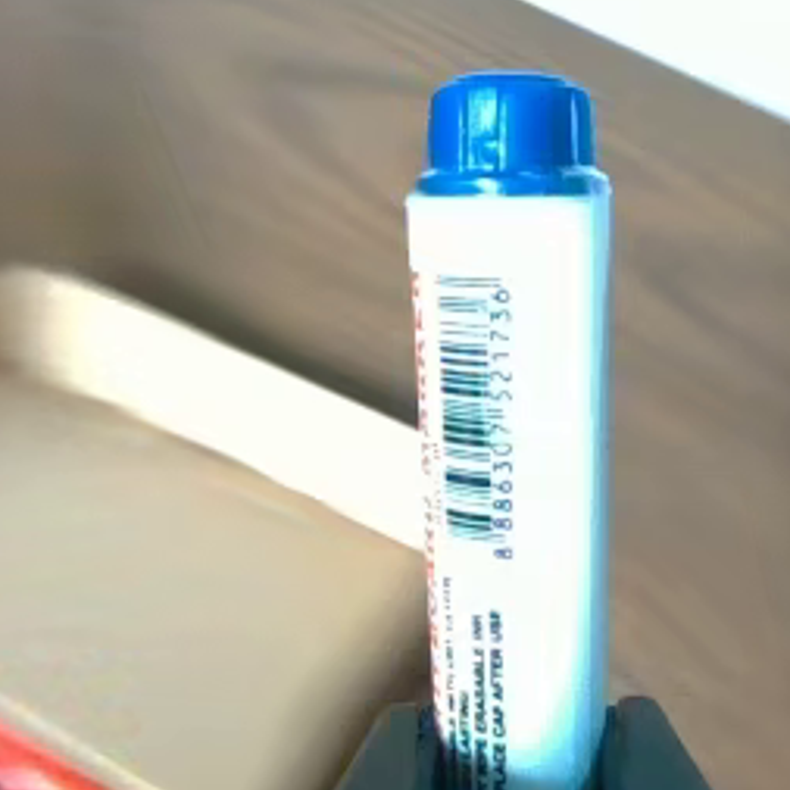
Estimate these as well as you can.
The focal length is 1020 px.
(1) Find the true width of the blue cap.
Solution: 1 cm
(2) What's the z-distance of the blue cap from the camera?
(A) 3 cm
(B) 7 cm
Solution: B
